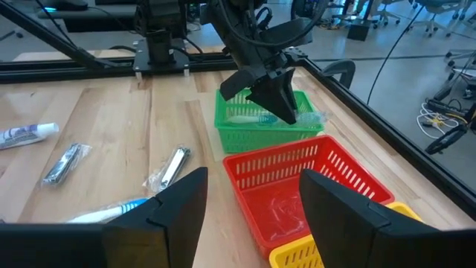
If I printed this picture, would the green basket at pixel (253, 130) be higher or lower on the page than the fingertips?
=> The green basket at pixel (253, 130) is higher in the picture.
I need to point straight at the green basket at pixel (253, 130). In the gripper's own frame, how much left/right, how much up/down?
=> To center the green basket at pixel (253, 130) on the tool axis, the gripper moves 0.014 metres to the right and 0.059 metres down.
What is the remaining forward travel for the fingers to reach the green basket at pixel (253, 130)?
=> The green basket at pixel (253, 130) is 0.229 metres ahead.
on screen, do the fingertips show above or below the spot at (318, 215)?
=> The fingertips appear above the spot at (318, 215) in the shot.
